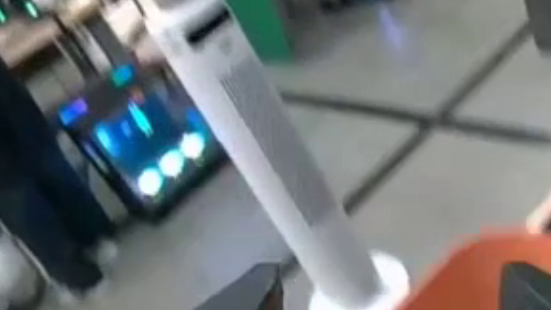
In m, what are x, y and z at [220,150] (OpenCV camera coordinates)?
(-0.249, -0.019, 2.956)

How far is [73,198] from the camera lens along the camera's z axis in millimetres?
2474

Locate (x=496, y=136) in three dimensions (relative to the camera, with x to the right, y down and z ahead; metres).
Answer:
(0.736, -0.061, 2.009)

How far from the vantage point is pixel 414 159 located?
7.025ft

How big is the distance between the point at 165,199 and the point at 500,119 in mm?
1475

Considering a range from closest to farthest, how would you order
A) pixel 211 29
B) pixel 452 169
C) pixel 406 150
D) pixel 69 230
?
pixel 211 29 < pixel 452 169 < pixel 406 150 < pixel 69 230

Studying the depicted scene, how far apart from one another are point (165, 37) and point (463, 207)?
3.356ft

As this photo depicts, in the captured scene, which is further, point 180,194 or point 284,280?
point 180,194

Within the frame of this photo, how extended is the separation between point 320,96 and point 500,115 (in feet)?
3.29

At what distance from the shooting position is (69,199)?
8.093ft

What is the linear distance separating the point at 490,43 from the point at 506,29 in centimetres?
10.7

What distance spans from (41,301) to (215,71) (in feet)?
6.23

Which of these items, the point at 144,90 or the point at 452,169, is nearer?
the point at 452,169

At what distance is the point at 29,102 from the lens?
225.9 cm

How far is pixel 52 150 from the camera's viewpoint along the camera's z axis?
233.4 cm

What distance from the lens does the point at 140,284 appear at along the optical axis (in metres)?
2.48

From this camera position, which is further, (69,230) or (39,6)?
(39,6)

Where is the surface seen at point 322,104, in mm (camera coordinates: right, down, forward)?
(220, -230, 2855)

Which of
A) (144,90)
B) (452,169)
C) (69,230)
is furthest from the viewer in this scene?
(144,90)

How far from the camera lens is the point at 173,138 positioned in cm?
283.1

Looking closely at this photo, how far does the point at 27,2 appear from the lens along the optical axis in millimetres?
2854

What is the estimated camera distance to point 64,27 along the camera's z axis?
9.106 feet

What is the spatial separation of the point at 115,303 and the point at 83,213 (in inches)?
14.88
